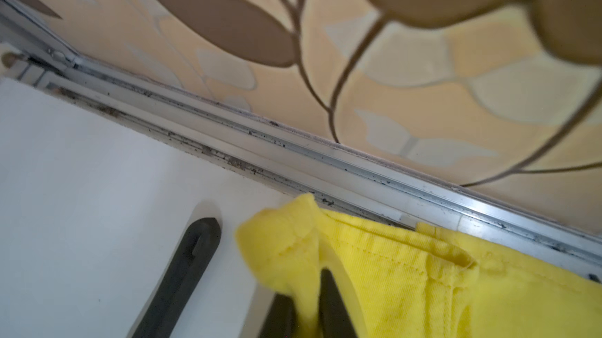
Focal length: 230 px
**remaining end effector advance to the frame rail at pixel (325, 155)?
A. 13 inches
B. 6 inches
C. 49 inches
D. 25 inches**
B. 6 inches

**How deep is the dark tool handle at pixel (178, 284) relative to the fingertips, in the gripper's pointing direction?**
2 inches

**Lateral shift needed to align the end effector with the dark tool handle at pixel (178, 284)?
A. 4 inches left
B. 4 inches right**
A. 4 inches left

**Compared with the jaws, is the frame rail at pixel (325, 155) on the left or the right?
A. right
B. left**
A. right

